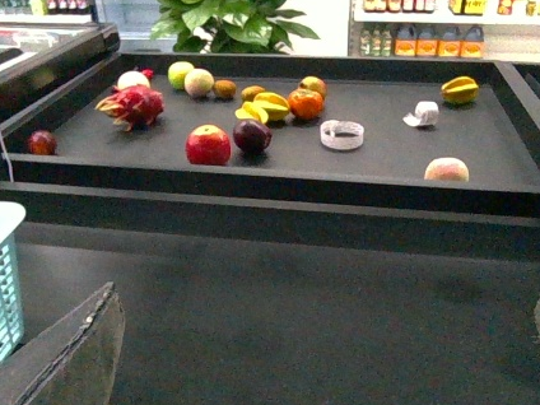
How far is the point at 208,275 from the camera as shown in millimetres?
778

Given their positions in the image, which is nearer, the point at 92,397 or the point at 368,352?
the point at 92,397

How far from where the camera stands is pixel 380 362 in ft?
2.071

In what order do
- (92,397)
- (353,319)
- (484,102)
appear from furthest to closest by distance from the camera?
(484,102), (353,319), (92,397)

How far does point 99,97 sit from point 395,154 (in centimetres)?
89.1

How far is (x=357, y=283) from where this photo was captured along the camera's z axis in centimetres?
74.9

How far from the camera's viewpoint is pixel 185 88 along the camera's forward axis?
1.499 metres

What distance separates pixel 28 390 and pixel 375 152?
3.589ft

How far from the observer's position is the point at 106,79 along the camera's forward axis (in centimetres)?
155.3

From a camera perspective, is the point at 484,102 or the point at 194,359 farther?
the point at 484,102

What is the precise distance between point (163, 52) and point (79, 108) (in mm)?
388

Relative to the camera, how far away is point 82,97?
1417mm

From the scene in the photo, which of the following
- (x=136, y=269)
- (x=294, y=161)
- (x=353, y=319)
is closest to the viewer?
(x=353, y=319)

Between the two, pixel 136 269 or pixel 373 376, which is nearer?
pixel 373 376

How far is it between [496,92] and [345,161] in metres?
0.569

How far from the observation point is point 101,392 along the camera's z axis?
0.298 ft

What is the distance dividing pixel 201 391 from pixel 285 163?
1.936ft

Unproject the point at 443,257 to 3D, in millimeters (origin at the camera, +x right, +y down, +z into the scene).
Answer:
(271, 86, 789)

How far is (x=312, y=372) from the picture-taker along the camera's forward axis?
623 millimetres

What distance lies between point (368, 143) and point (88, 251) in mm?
653

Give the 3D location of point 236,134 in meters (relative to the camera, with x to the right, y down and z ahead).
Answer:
(-0.075, -0.153, 1.133)

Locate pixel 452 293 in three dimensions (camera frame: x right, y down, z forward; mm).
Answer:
(260, 129, 723)

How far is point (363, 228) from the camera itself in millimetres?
801
